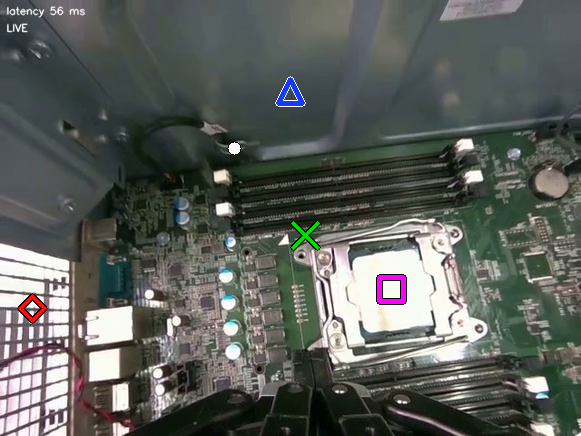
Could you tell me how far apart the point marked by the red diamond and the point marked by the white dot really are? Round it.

about 13 cm

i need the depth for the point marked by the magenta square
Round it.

about 20 cm

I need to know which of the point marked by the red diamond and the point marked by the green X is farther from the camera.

the point marked by the green X

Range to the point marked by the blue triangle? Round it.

about 17 cm

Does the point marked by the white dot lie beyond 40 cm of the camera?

no

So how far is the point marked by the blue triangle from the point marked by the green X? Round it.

about 9 cm

